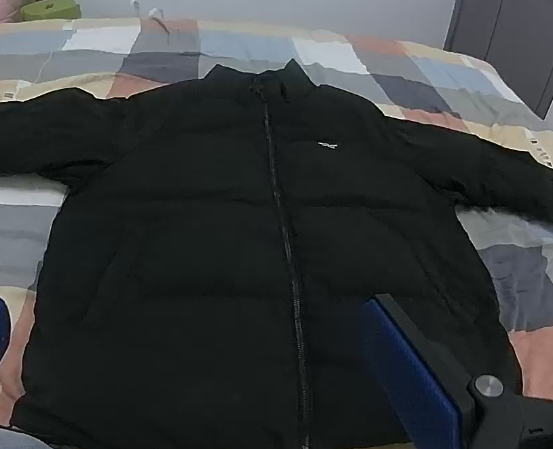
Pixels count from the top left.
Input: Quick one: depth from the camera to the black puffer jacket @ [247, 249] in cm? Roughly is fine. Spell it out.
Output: Fifty centimetres
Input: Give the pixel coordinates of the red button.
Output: Not in view
